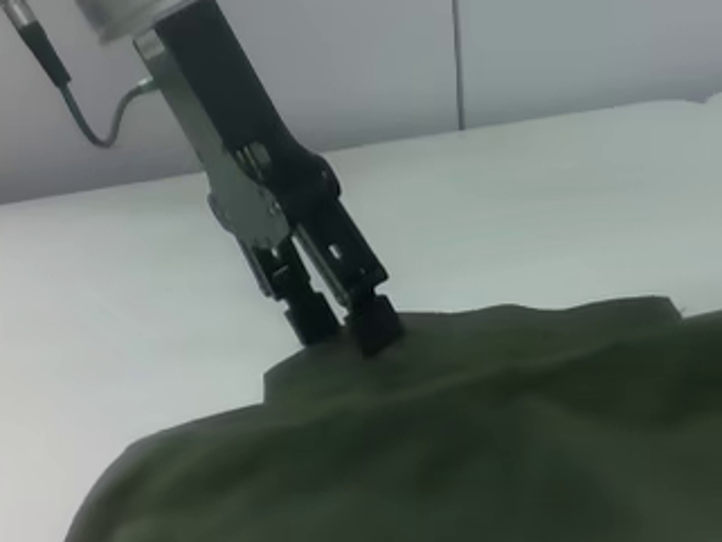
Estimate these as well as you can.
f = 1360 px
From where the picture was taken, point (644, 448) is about 48.8 cm away.
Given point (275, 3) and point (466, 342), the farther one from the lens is point (275, 3).
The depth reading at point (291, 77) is 84.3 cm.
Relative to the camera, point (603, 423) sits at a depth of 50.6 cm.
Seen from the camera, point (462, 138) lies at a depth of 85.5 cm.
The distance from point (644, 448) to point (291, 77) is 42.6 cm.
